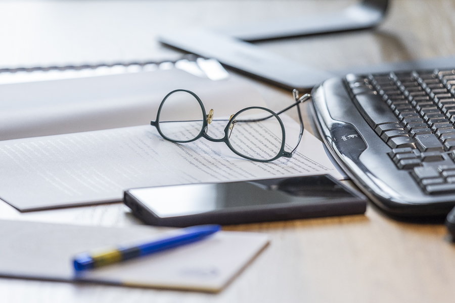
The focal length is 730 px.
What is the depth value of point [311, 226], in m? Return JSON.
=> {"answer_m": 0.492}
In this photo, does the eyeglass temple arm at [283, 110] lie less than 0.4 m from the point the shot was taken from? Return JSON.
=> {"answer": false}
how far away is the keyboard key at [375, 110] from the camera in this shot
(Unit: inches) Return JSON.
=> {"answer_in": 24.2}
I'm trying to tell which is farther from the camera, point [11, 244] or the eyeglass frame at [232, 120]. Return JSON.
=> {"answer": "eyeglass frame at [232, 120]"}
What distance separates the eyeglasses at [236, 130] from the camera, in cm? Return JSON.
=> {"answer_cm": 62.7}
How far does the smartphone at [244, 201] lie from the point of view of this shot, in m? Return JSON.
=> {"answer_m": 0.499}
